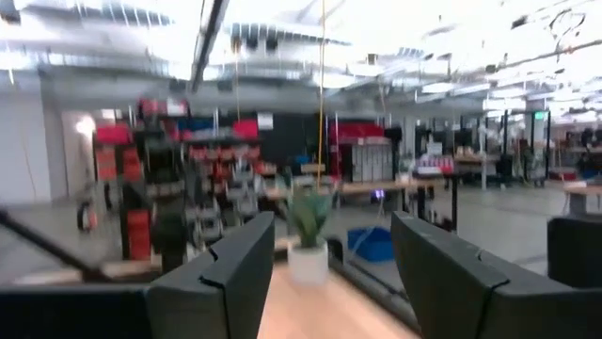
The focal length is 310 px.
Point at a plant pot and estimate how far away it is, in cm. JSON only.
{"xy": [308, 259], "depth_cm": 67.6}
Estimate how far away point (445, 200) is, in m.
4.079
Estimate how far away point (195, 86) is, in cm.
493.6
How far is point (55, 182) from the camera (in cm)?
470.4
